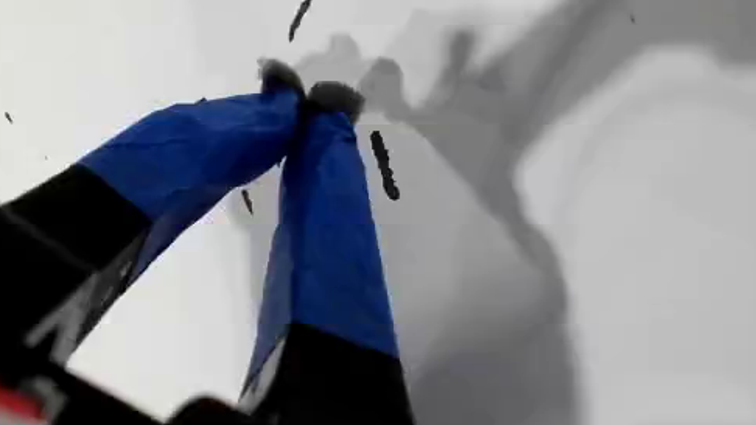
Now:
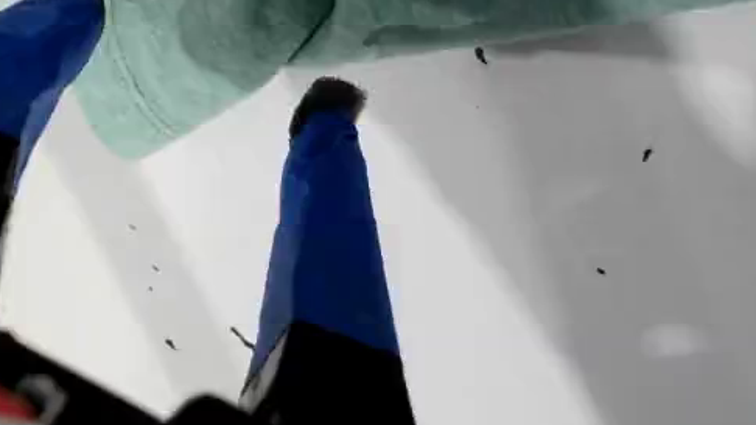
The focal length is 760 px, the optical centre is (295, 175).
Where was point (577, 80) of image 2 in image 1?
out of view
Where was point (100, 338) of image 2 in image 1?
out of view
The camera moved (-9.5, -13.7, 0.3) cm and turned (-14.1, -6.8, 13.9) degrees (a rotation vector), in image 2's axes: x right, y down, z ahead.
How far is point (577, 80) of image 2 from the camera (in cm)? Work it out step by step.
Match in image 1: out of view, so can't triangulate
Depth by eye ≈ 17.1 cm
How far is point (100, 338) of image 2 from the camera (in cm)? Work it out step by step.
Match in image 1: out of view, so can't triangulate
Depth by eye ≈ 30.7 cm
